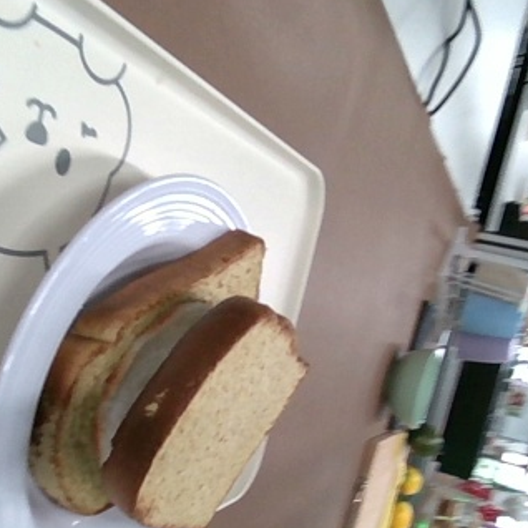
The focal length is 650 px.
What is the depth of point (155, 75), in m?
0.30
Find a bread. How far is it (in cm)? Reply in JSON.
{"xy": [208, 405], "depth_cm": 25.7}
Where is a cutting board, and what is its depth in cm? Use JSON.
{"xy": [386, 450], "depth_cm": 109.2}
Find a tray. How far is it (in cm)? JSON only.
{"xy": [20, 107], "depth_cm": 23.4}
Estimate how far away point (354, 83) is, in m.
0.54
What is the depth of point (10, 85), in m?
0.23
